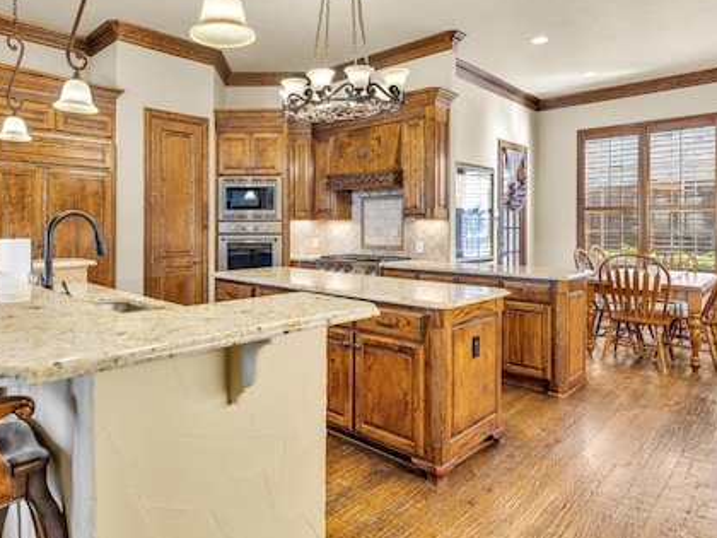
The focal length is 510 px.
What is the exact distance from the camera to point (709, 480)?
2841 millimetres

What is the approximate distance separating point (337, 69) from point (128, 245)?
3269mm

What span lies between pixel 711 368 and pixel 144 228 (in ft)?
17.3

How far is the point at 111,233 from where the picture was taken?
441 cm

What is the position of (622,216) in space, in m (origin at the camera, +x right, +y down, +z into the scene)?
(3.46, -0.74, 7.29)

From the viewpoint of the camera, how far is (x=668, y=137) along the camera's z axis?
6880mm

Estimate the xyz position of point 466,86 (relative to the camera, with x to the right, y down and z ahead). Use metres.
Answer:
(1.20, -2.08, 5.80)

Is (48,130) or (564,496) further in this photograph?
(48,130)

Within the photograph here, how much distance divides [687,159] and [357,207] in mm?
4110

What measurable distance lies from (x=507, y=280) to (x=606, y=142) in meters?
4.36

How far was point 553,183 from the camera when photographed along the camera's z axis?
25.2ft

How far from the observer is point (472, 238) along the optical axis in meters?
5.90

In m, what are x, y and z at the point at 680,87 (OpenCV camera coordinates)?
(3.92, -2.26, 6.71)

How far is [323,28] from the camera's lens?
15.5 feet

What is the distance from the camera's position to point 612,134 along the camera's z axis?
7.20 meters

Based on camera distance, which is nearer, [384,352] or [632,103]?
[384,352]

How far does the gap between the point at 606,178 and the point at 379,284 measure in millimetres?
5487

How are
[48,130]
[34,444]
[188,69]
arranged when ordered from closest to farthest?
[34,444] → [48,130] → [188,69]

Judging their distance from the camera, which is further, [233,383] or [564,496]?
[564,496]

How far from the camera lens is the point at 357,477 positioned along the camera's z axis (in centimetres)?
264

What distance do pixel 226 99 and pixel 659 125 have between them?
18.0ft

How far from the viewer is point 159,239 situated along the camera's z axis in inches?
188

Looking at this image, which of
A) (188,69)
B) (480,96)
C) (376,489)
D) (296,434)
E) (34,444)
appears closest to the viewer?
(34,444)
